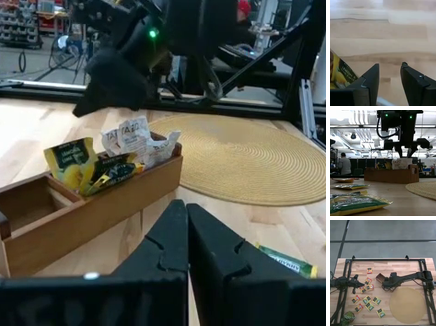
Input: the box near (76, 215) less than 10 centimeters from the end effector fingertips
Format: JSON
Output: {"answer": false}
